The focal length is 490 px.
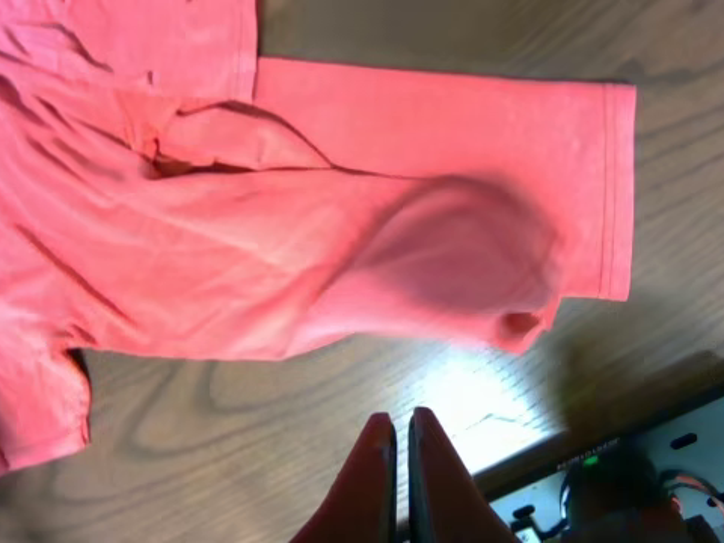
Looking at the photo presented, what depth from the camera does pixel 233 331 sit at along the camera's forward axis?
408 millimetres

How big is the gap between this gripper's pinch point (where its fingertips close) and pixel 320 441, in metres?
0.319

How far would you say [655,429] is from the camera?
0.285 metres

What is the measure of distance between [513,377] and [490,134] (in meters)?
0.171

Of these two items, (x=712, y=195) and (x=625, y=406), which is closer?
(x=712, y=195)

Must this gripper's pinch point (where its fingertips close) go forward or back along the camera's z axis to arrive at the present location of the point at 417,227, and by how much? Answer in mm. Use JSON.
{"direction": "forward", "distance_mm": 254}

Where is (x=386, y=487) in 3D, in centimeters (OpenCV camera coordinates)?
(0.4, 3.0, 6.8)

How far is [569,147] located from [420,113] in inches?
4.15

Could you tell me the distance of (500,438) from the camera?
1.140ft

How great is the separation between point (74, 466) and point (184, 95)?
358 millimetres

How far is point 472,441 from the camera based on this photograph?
354mm

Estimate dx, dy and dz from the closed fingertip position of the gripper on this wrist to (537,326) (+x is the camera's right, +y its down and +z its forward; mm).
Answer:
(111, 2, 225)

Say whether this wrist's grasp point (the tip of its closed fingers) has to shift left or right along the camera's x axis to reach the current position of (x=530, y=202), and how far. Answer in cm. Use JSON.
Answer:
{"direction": "right", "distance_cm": 10.8}

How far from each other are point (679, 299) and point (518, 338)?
10.7 centimetres

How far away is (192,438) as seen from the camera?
1.423ft

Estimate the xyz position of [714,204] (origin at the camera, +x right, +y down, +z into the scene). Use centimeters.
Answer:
(22.2, -4.2, 29.1)

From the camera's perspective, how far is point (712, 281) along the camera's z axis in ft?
0.966

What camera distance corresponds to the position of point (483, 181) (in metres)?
0.336

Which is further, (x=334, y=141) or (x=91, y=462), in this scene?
(x=91, y=462)

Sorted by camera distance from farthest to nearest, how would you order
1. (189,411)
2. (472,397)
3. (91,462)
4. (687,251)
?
1. (91,462)
2. (189,411)
3. (472,397)
4. (687,251)

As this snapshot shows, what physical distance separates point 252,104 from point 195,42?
7.0 cm

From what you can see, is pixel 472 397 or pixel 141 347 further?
pixel 141 347

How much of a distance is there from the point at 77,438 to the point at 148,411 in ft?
0.270

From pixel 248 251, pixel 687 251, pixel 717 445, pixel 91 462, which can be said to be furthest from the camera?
pixel 91 462

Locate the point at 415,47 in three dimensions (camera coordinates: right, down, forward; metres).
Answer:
(0.038, -0.159, 0.343)

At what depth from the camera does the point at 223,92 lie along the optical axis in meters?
0.392

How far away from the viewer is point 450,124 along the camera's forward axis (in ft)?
1.115
